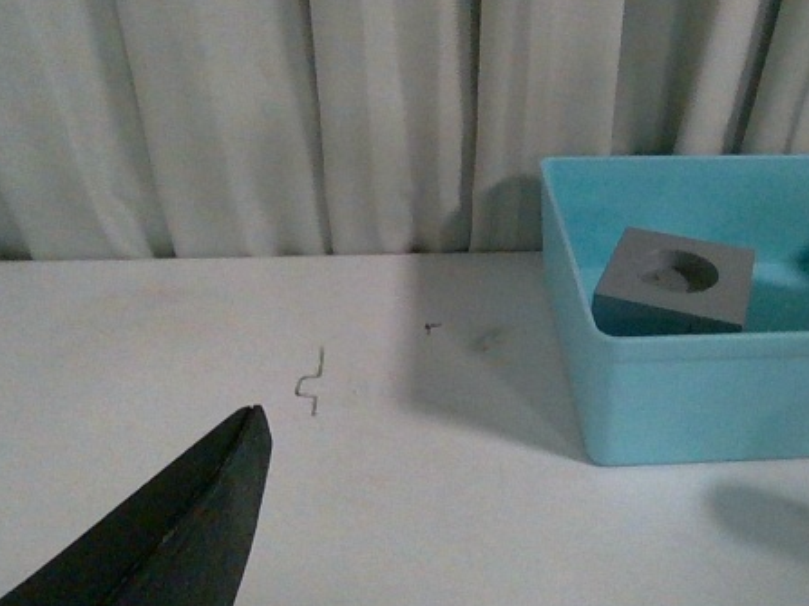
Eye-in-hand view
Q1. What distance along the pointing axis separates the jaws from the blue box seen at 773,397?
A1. 23 cm.

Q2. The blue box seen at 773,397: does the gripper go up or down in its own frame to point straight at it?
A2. Move the gripper down.

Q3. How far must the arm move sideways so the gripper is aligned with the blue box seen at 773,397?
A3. Roughly 15 cm right.

